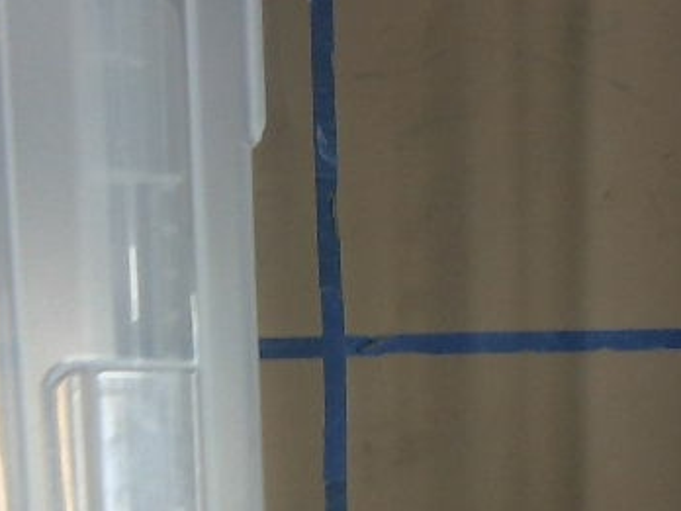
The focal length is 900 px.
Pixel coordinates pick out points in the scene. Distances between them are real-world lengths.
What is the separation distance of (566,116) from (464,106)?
4.6 cm

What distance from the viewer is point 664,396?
15.76 inches

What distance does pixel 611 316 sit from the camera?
1.313 ft

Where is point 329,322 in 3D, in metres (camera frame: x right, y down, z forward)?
(-0.005, 0.030, 0.413)

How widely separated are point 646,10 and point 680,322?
141mm

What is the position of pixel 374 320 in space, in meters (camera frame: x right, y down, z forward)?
(0.016, 0.029, 0.411)

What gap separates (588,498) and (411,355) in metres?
0.106

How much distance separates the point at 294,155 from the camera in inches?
16.08

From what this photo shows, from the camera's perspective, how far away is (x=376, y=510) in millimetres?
417

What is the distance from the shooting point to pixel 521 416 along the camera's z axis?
1.337ft

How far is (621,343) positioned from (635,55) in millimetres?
130

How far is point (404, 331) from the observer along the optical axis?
16.13 inches

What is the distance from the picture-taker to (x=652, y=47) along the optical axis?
0.390 m

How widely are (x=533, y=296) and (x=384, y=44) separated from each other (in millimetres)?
130

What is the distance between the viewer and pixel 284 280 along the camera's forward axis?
413mm

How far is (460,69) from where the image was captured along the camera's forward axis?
39.8cm

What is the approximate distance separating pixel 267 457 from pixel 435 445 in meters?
0.077

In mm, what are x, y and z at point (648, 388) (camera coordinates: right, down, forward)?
(141, 61, 401)
